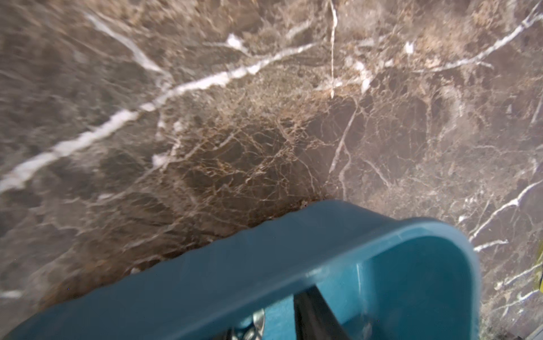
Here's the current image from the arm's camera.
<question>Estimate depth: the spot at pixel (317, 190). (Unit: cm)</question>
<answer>13.1 centimeters</answer>
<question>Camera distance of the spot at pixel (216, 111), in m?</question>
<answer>0.104 meters</answer>
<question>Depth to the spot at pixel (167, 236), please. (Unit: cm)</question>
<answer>10.8 centimeters</answer>
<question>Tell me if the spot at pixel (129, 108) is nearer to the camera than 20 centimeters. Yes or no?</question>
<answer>Yes</answer>
